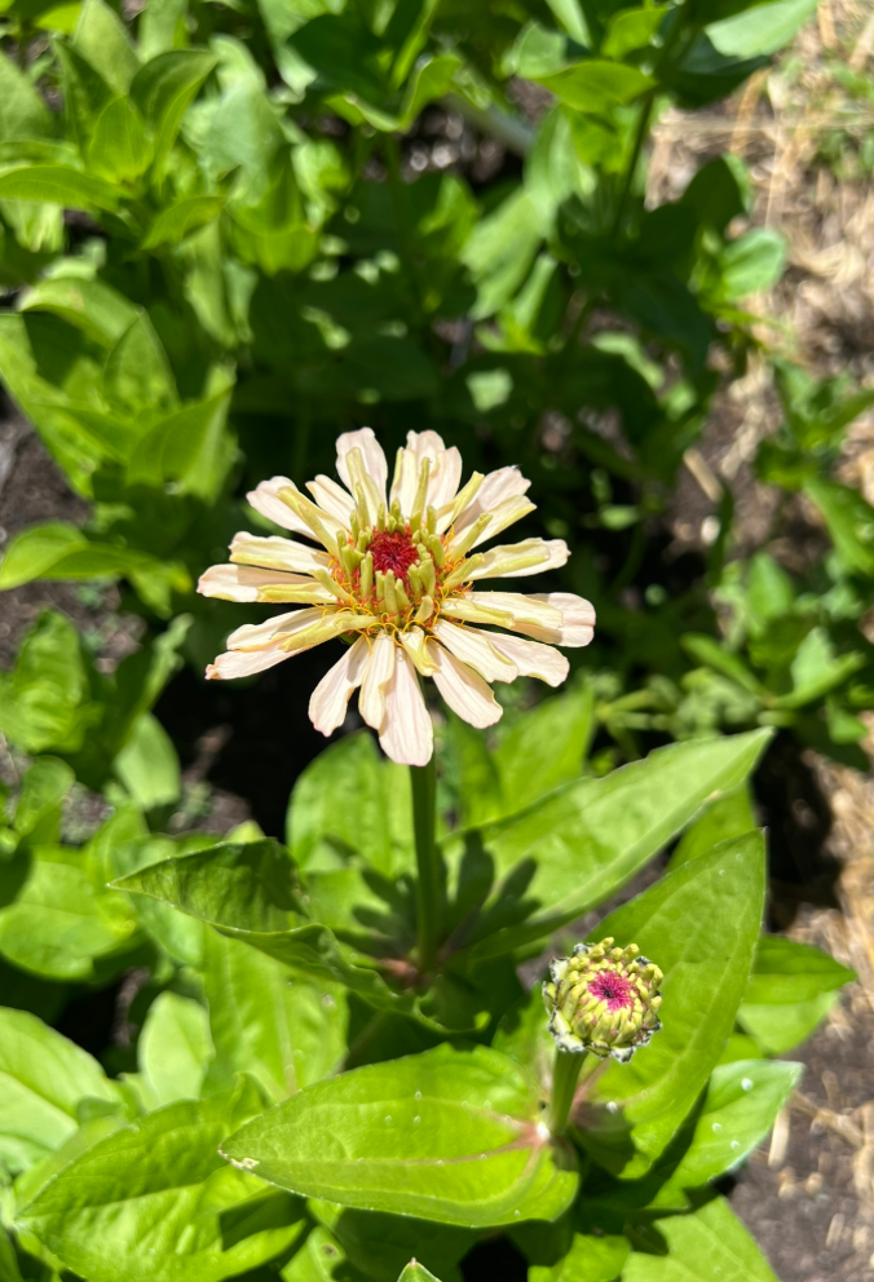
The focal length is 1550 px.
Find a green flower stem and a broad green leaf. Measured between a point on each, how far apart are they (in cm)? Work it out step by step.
Green flower stem: at (426, 861), depth ≈ 28.2 cm
Broad green leaf: at (416, 1141), depth ≈ 27.1 cm
Difference across the image ≈ 4.8 cm
Depth difference = 28.2 - 27.1 = 1.1 cm
Total distance = sqrt(difference across the image^2 + depth difference^2) = sqrt(4.8^2 + 1.1^2) = 4.9 cm
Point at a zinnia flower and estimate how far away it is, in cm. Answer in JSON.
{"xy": [400, 591], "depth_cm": 25.2}
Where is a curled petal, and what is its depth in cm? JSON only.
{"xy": [261, 586], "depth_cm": 25.9}
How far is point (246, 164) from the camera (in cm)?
35.3
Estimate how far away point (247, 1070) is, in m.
0.32
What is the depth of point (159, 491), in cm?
37.0
